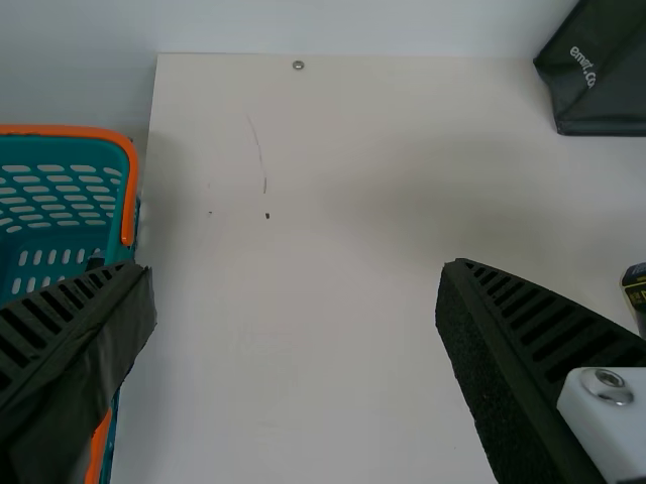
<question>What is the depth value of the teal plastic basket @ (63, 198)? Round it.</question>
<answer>The teal plastic basket @ (63, 198) sits about 46cm away.</answer>
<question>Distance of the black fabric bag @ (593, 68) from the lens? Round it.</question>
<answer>Looks like 42cm.</answer>
